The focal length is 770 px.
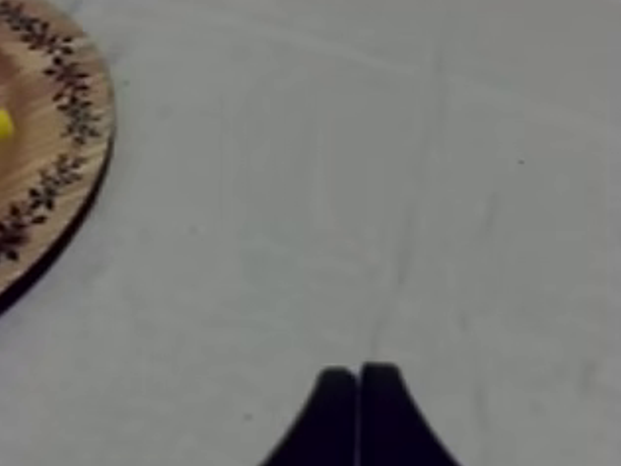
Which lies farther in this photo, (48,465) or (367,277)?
(367,277)

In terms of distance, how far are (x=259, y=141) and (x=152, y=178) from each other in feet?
0.20

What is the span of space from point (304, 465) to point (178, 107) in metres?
0.34

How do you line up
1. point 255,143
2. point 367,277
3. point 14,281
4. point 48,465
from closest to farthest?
point 48,465 → point 14,281 → point 367,277 → point 255,143

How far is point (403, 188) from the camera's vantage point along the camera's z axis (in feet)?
1.27

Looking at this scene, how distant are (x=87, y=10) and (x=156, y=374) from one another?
26.1cm

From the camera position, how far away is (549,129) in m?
0.44

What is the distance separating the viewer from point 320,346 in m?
0.31

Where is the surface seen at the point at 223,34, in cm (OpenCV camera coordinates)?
(-5.4, -12.0, 45.5)

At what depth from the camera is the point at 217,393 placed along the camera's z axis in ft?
0.96

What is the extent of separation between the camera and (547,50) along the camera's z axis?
0.50 m

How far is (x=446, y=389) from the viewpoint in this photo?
30.9 cm

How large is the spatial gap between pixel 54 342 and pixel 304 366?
10.2 cm

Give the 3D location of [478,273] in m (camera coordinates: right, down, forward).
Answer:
(0.079, 0.019, 0.356)

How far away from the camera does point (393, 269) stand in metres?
0.35

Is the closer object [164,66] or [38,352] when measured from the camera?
[38,352]

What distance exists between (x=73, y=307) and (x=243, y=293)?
73mm

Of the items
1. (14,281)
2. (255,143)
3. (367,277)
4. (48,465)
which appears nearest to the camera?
(48,465)

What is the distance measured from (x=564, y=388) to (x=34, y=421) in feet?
0.72

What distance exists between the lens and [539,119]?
17.59 inches

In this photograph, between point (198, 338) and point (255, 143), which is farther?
point (255, 143)

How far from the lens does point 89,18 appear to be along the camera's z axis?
0.45 meters

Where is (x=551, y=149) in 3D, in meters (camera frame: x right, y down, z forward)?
(0.139, -0.049, 0.428)
